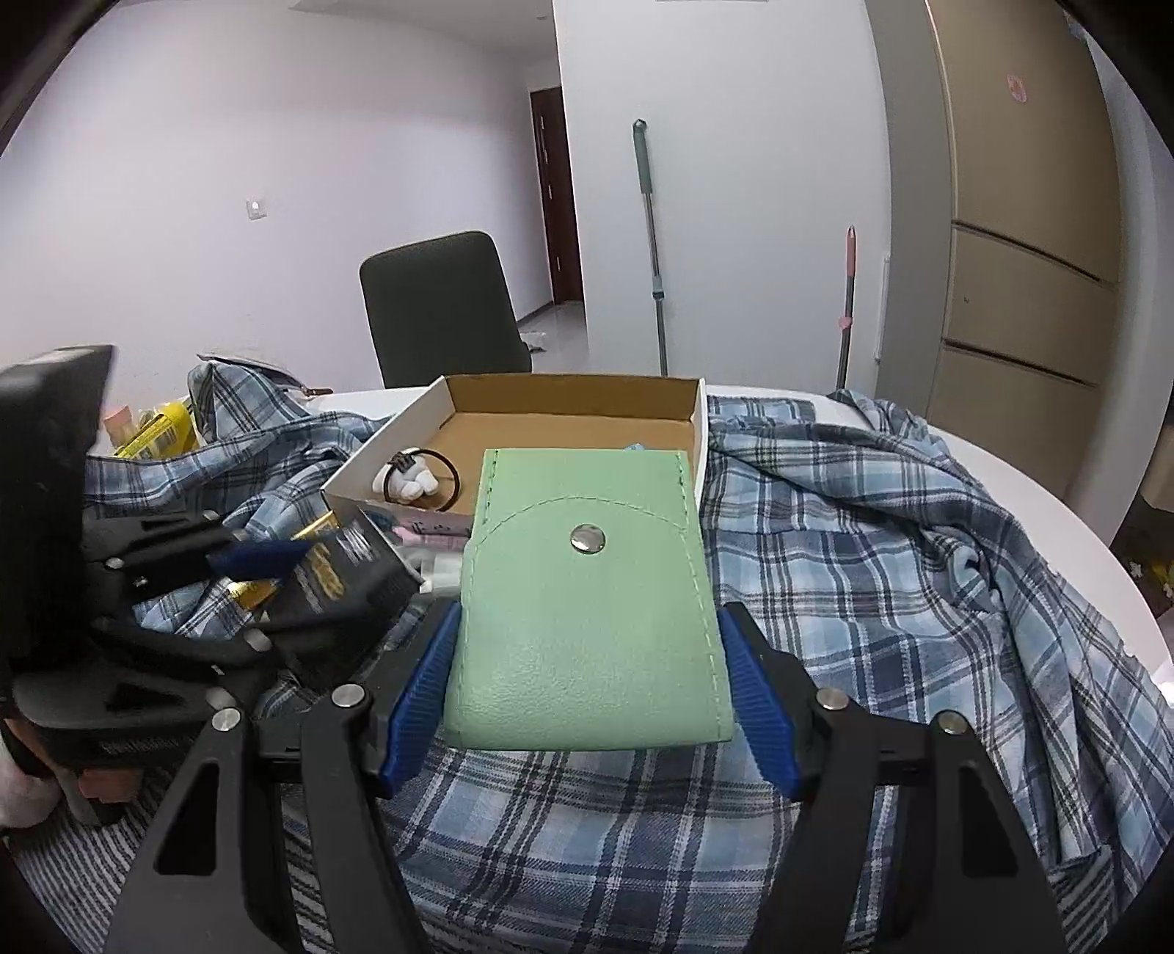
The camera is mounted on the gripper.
**Jaw opening for the green leather pouch in mm?**
67

**Now find how far the box @ (467, 415) is from the plaid cloth @ (870, 558). Give it in mm.**
360

**How much distance separates the camera from the box @ (467, 415) in mm?**
420

**Can you tell me whether the plaid cloth @ (870, 558) or the green leather pouch is closer to the camera?**
green leather pouch

